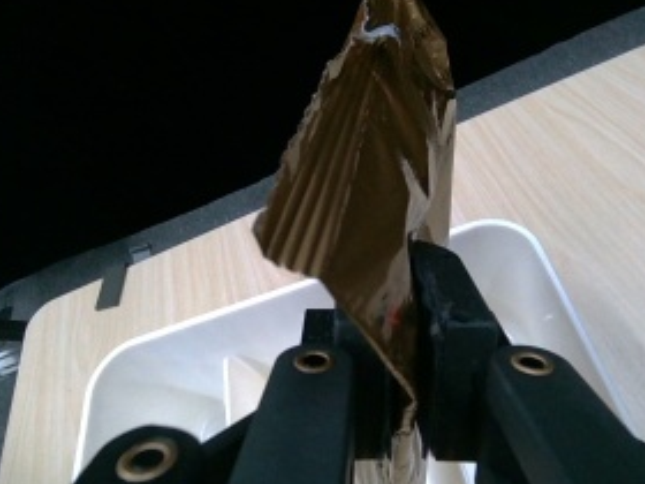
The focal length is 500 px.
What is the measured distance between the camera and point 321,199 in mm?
67

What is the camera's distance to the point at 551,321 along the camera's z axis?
0.238m

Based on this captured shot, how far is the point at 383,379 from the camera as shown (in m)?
0.079

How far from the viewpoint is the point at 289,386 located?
0.224 ft

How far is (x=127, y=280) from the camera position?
441mm

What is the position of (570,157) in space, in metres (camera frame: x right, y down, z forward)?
(0.181, -0.062, 0.358)

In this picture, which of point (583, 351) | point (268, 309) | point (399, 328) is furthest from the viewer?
point (268, 309)

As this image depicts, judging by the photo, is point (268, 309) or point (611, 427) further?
point (268, 309)

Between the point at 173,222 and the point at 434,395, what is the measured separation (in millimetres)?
1178

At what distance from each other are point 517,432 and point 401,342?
2.3 centimetres

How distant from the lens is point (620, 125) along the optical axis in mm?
359

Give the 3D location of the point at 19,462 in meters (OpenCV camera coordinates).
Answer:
(-0.218, 0.159, 0.365)

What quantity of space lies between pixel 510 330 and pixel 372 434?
232mm

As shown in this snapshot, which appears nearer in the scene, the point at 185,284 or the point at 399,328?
the point at 399,328

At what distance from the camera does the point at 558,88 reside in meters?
0.401

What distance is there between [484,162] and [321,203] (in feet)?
1.132

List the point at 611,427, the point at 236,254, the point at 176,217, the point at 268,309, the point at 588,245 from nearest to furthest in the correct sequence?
the point at 611,427
the point at 268,309
the point at 588,245
the point at 236,254
the point at 176,217

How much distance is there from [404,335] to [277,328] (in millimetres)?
199

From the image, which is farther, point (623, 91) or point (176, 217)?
point (176, 217)

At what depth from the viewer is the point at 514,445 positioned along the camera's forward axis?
0.202 feet

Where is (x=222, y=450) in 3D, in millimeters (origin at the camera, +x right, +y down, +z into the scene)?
(-13, 27, 65)

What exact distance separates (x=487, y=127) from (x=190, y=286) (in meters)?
0.274

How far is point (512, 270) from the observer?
0.256 metres
